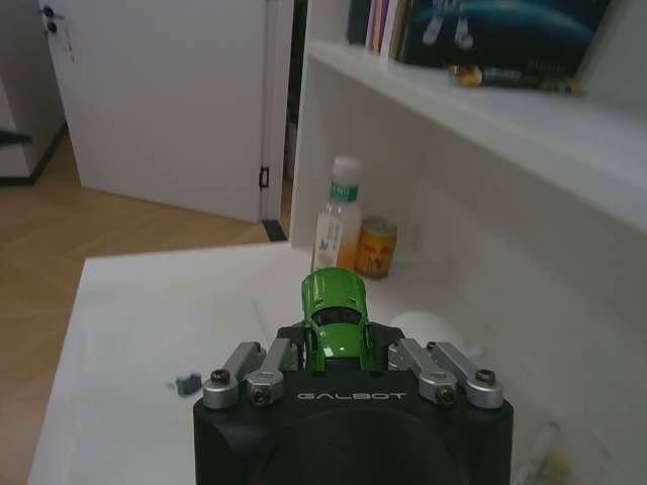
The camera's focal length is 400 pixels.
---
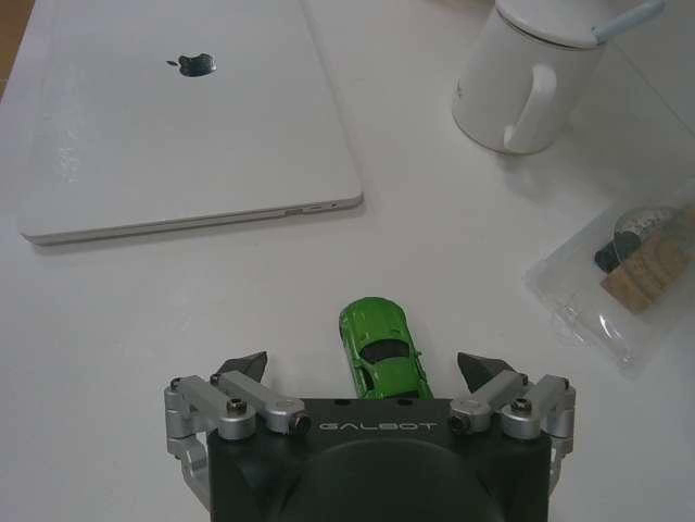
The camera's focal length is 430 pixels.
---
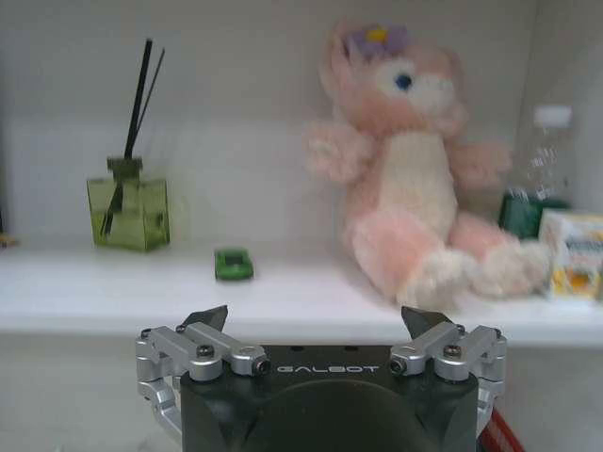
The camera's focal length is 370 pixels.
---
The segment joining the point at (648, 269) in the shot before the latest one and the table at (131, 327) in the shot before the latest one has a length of 0.33 metres.
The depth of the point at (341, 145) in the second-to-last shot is 0.32 metres.
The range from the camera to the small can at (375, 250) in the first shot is 0.59 metres.
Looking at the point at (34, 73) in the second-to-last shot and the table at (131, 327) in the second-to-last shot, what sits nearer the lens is the table at (131, 327) in the second-to-last shot.
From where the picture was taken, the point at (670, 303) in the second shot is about 0.28 metres away.
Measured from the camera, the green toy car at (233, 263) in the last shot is 0.38 metres away.
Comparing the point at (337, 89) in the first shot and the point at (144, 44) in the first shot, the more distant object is the point at (144, 44) in the first shot.
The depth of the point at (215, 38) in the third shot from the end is 1.60 metres.
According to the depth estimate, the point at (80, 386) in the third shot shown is 0.60 metres from the camera.
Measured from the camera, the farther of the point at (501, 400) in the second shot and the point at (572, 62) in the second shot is the point at (572, 62) in the second shot.
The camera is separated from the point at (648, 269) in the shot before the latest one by 0.28 metres.
